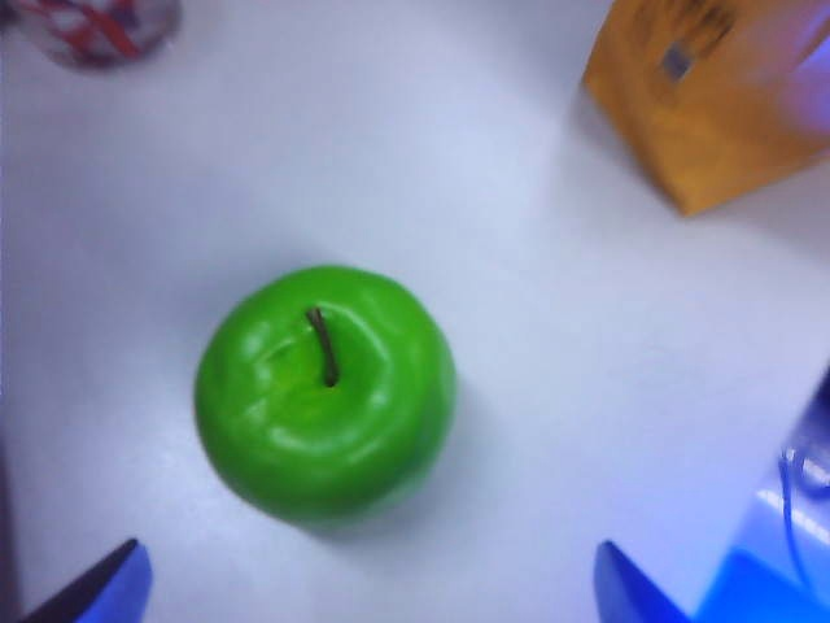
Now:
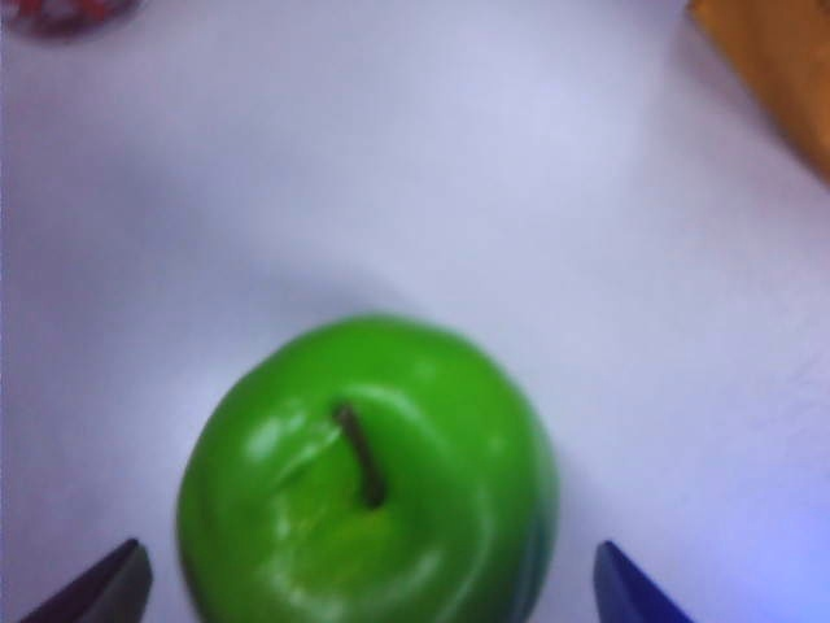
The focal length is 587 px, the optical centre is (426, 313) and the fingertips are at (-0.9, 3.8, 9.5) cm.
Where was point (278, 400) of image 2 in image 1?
[269, 309]
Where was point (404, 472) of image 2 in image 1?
[352, 358]
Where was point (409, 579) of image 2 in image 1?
[349, 424]
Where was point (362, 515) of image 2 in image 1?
[321, 388]
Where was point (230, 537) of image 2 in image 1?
[233, 389]
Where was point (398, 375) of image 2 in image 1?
[351, 298]
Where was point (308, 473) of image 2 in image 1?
[288, 353]
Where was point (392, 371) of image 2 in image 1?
[346, 295]
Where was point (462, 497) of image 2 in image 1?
[388, 379]
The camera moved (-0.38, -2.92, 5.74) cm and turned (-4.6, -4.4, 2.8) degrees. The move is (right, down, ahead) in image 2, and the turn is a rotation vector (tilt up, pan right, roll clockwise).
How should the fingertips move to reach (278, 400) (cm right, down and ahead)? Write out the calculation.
In image 1: (269, 309)
Lens distortion: small
With the camera's turn undone = (269, 309) rotated by (4.6, 4.4, -2.8) degrees = (315, 269)
Parallax in y = 269 - 400 = -131 px
Pixels from centre = 269 - 313 = -44 px
Depth = (focal length * move down - pixels from centre * move ahead) / parallax = (587 * (-2.92) - (-44) * 5.74) / (-131) = (-1714.04 - (-252.56)) / (-131) = -1461.48 / (-131) = 11.2 cm
Right of the camera = (x - centre x) * depth / focal length = (278 - 426) * 11.2 / 587 = -2.8 cm
Down from the camera = (y - centre y) * depth / focal length = (400 - 313) * 11.2 / 587 = 1.7 cm
Offset = (right, down, depth) - fingertips = (-2.8, 1.7, 11.2) - (-0.9, 3.8, 9.5) = (-1.9, -2.1, 1.7) cm
Between the fingers? no
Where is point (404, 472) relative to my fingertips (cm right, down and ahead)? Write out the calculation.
In image 1: (352, 358)
Lens distortion: small
With the camera's turn undone = (352, 358) rotated by (4.6, 4.4, -2.8) degrees = (399, 313)
Parallax in y = 313 - 472 = -159 px
Pixels from centre = 313 - 313 = 0 px
Depth = (focal length * move down - pixels from centre * move ahead) / parallax = (587 * (-2.92) - 0 * 5.74) / (-159) = (-1714.04 - 0) / (-159) = -1714.04 / (-159) = 10.8 cm
Right of the camera = (x - centre x) * depth / focal length = (404 - 426) * 10.8 / 587 = -0.4 cm
Down from the camera = (y - centre y) * depth / focal length = (472 - 313) * 10.8 / 587 = 2.9 cm
Offset = (right, down, depth) - fingertips = (-0.4, 2.9, 10.8) - (-0.9, 3.8, 9.5) = (0.5, -0.9, 1.3) cm
Between the fingers? no
